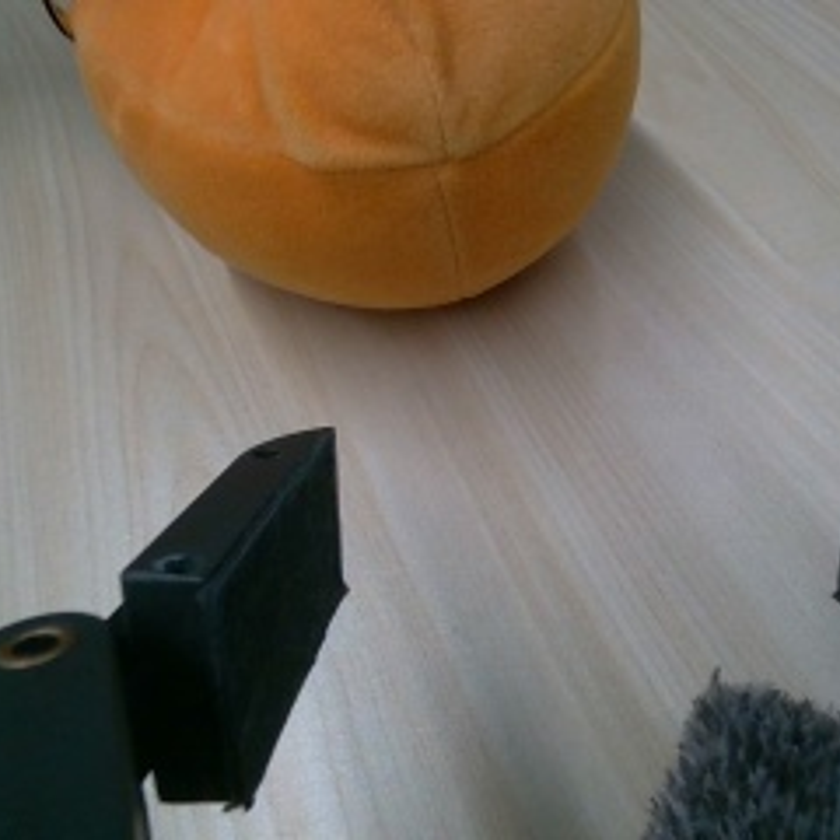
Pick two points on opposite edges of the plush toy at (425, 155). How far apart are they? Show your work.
True size ≈ 10.3 cm
Edge pixels: (124, 155), (614, 155)
Size in the image = 614 - 124 = 490 px
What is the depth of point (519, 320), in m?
0.20
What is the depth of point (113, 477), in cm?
17.6
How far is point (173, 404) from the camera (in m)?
0.19
